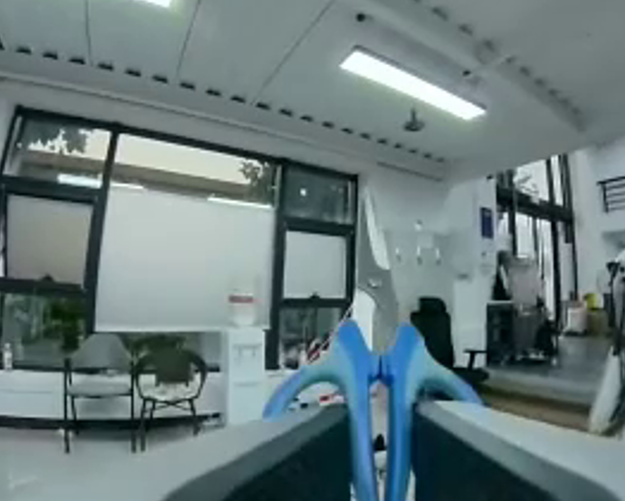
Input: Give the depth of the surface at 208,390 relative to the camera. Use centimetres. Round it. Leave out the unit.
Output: 300
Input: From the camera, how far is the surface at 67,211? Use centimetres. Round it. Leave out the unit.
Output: 286
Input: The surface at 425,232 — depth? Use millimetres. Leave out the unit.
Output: 3603
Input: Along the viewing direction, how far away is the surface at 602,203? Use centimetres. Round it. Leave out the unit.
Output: 596
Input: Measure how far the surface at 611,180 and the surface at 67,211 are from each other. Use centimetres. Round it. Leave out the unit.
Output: 875
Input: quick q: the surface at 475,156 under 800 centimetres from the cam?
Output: Yes
